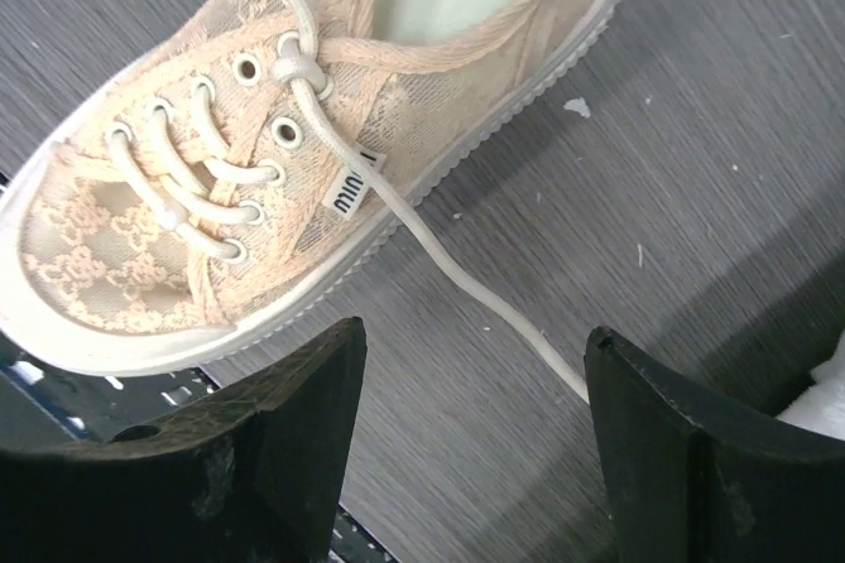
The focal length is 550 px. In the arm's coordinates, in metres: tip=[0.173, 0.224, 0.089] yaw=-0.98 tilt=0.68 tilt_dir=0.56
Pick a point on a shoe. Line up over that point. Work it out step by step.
Shoe: at (243, 164)
Going straight down, the gripper lands at: (471, 273)
Gap right in the image ≈ -0.066 m
Gap up in the image ≈ 0.045 m
Image right, in the arm's axes = (cos(yaw), sin(yaw)) = (cos(-0.98), sin(-0.98)) = (0.557, -0.830)
Image up, in the arm's axes = (-sin(yaw), cos(yaw)) = (0.830, 0.557)
Move = gap right * image right + gap up * image up = -0.066 * (0.557, -0.830) + 0.045 * (0.830, 0.557) = (0.001, 0.080) m
New position = tip + move = (0.173, 0.224) + (0.001, 0.080) = (0.174, 0.304) m
Length of the move = sqrt(0.001^2 + 0.080^2) = 0.080 m
Lined up already (within 0.02 m)? 0.080 >= 0.02, so no
